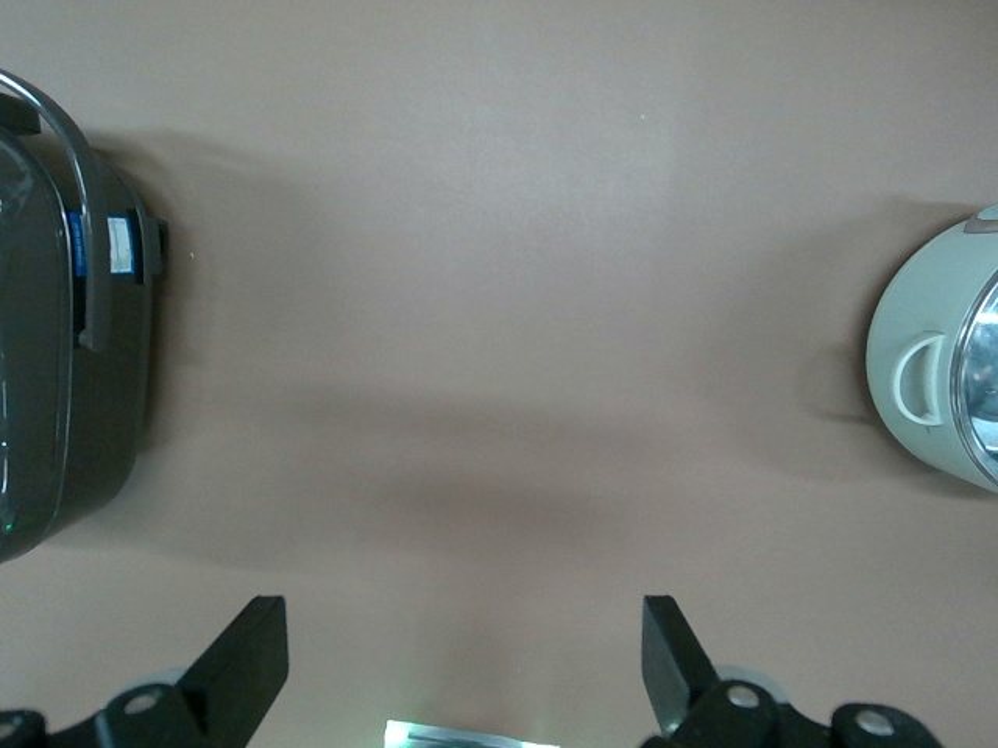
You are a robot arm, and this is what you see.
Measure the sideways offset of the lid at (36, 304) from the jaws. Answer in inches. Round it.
left 13 inches
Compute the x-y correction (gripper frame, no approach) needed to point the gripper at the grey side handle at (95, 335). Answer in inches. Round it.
left 12 inches and up 3 inches
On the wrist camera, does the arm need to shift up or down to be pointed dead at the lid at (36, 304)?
up
